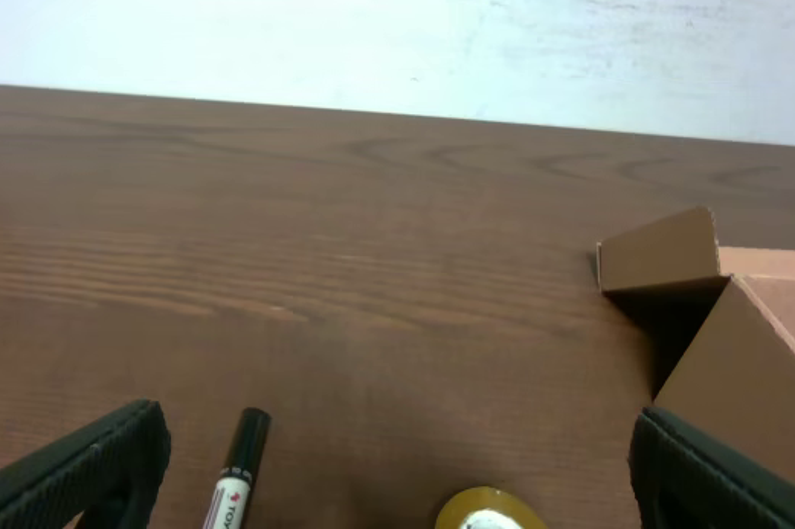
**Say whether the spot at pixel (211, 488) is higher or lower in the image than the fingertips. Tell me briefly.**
In the image, the spot at pixel (211, 488) appears lower than the fingertips.

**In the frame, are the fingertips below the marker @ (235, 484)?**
No.

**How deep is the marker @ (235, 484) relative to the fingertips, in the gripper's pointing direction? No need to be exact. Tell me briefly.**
Roughly 9 centimeters ahead of the tips.

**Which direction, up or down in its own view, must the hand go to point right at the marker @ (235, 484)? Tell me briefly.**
In the picture, down.

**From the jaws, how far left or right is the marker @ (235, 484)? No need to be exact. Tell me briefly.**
7 centimeters left, roughly.

